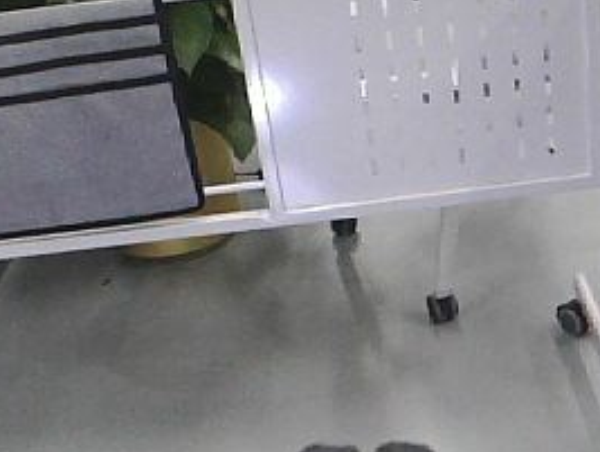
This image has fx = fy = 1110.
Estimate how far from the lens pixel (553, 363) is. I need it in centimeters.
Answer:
roughly 179.9 centimeters
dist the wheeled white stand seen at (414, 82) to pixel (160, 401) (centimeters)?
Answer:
roughly 74.7 centimeters
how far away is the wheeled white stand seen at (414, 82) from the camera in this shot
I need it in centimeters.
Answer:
roughly 143.1 centimeters
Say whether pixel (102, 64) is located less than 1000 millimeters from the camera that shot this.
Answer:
no
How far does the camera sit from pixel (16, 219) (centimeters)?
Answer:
roughly 152.4 centimeters
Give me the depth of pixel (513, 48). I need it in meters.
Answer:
roughly 1.407 meters
